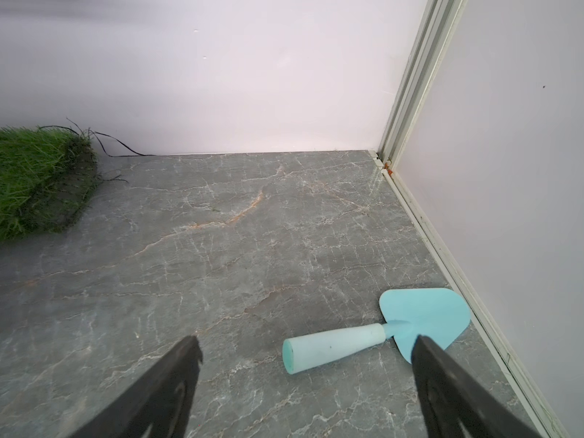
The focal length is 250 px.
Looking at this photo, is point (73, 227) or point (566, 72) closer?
point (566, 72)

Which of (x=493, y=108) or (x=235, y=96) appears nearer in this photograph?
(x=493, y=108)

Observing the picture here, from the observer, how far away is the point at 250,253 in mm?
309

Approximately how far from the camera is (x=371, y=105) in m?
0.423

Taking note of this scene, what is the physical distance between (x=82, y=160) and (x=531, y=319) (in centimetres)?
58.1

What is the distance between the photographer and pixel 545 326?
0.810 feet

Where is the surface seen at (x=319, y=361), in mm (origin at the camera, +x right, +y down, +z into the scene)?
(25, 115, 214)

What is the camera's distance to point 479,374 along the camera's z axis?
236mm

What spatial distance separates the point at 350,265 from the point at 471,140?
9.41 inches

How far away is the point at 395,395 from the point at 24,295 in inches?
14.59

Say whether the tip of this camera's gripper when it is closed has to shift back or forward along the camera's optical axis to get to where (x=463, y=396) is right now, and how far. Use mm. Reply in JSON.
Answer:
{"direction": "back", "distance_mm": 30}

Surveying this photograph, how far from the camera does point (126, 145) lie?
41.5cm

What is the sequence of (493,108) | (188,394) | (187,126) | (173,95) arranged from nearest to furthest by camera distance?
(188,394) → (493,108) → (173,95) → (187,126)

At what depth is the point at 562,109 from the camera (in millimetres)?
228

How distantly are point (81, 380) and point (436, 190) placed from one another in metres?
0.481

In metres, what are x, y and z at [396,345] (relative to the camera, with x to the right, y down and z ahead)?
(0.107, 0.120, 0.248)

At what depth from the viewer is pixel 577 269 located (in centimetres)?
22.2

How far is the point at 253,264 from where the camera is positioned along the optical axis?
29.9 centimetres

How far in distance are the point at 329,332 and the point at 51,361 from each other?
24.3cm

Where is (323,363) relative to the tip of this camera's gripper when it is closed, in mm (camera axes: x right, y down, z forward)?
(23, 71, 123)

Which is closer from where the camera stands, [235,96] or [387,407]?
[387,407]

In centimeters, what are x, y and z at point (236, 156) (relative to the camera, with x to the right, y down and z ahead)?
(-9.7, -10.5, 44.1)

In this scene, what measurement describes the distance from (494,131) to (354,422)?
1.139 feet

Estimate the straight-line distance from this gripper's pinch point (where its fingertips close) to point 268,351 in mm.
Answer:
161

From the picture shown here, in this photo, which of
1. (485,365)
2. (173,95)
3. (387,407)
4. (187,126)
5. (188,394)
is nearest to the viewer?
(188,394)

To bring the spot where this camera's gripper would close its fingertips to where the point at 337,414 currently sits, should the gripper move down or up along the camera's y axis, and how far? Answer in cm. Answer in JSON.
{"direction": "down", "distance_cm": 10.6}

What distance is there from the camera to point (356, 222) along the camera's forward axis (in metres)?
0.357
